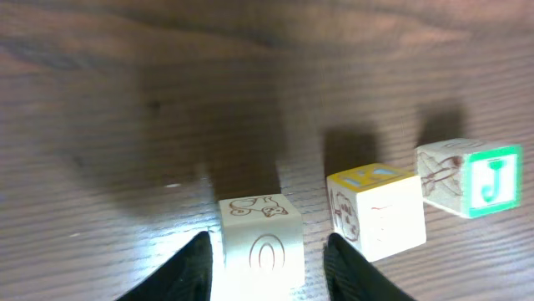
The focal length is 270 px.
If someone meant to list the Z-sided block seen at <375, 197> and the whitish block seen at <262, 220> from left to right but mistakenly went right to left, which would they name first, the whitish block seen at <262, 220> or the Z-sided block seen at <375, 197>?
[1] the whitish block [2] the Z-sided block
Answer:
[2] the Z-sided block
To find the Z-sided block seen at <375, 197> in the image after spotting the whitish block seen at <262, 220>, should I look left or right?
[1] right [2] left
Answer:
[1] right
